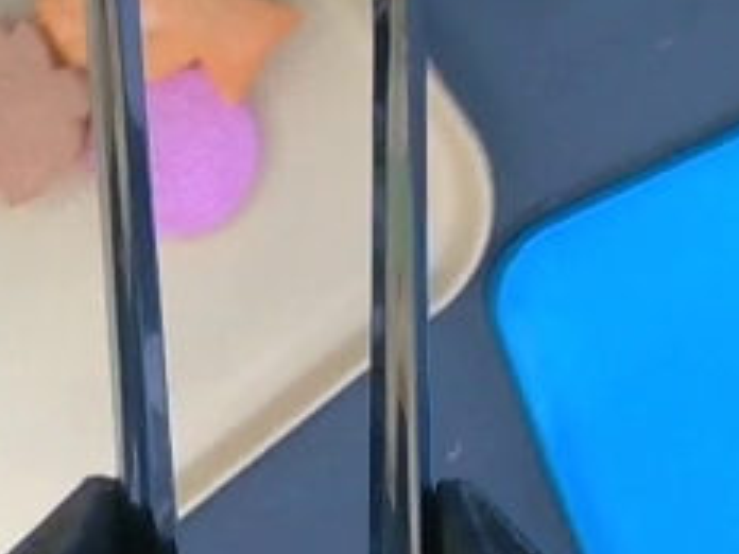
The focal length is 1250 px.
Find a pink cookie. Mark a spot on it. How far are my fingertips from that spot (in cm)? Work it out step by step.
Where the fingertips would meet: at (284, 505), depth ≈ 14.9 cm
Pink cookie: at (205, 135), depth ≈ 32.0 cm
Forward = object depth - fingertip depth = 32.0 - 14.9 = 17.1 cm
Right of the fingertips ≈ -2.4 cm
Down from the fingertips ≈ -7.1 cm
Distance = sqrt(forward^2 + right^2 + down^2) = sqrt(17.1^2 + (-2.4)^2 + (-7.1)^2) = 18.7 cm
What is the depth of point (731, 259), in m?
0.37
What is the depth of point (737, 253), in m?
0.37
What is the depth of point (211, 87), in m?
0.32
